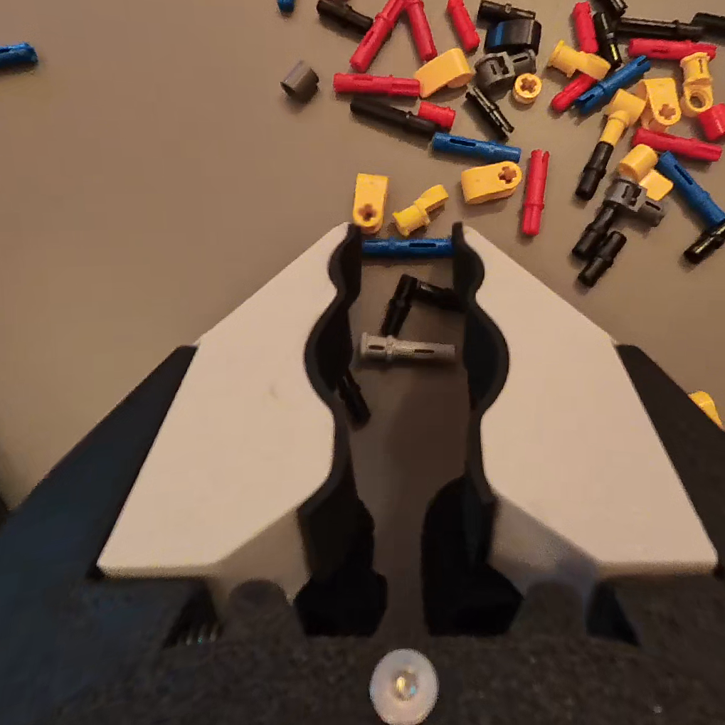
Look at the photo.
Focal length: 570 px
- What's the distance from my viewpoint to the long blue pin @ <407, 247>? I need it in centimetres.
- 14.5 cm
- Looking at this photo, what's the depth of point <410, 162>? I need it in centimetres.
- 15.1 cm
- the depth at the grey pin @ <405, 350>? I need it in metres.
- 0.146 m
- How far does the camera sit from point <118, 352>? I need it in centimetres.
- 15.5 cm
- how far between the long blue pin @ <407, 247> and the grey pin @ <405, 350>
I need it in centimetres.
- 2.7 cm
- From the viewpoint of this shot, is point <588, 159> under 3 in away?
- No
